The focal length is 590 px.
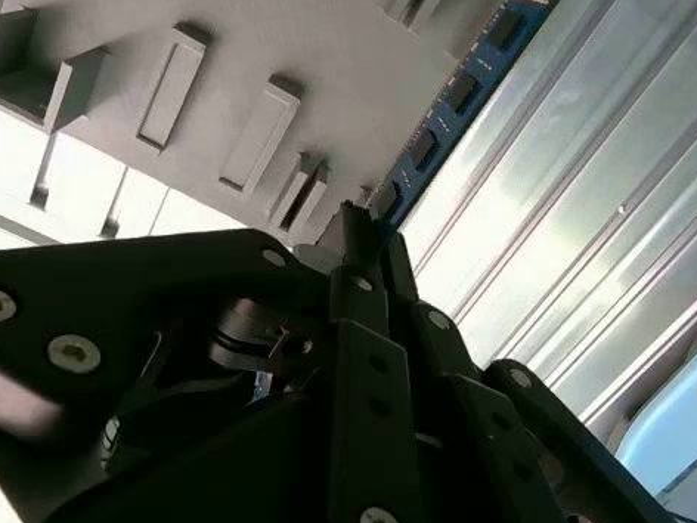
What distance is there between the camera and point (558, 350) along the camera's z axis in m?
0.358

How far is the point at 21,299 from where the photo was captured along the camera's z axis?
3.00 inches

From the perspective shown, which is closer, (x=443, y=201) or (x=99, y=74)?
(x=99, y=74)

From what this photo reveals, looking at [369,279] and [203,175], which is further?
[203,175]

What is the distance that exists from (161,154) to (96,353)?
234 mm

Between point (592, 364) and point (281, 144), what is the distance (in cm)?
23.1

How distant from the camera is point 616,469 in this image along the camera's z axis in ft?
0.359

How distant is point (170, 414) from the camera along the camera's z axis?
97mm

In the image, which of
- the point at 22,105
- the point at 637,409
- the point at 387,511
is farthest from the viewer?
the point at 637,409

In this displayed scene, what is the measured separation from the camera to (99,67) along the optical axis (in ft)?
0.883

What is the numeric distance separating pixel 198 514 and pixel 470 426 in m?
0.047

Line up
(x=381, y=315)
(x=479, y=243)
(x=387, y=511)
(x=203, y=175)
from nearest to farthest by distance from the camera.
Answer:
(x=387, y=511), (x=381, y=315), (x=203, y=175), (x=479, y=243)

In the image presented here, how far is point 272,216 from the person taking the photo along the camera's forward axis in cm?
28.6

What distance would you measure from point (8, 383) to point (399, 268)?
101 millimetres

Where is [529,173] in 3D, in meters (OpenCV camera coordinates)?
(0.092, -0.045, 0.306)

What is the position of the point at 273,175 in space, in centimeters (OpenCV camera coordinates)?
(-3.8, -4.3, 29.7)

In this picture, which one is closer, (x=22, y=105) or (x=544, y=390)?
(x=544, y=390)

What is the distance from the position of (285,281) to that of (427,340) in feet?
0.106

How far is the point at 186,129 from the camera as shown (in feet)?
0.935

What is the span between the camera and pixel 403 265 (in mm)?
153

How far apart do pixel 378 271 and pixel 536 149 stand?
0.191 meters

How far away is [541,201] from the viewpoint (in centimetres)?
31.3

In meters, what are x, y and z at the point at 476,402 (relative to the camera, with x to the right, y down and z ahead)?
(0.022, 0.024, 0.099)
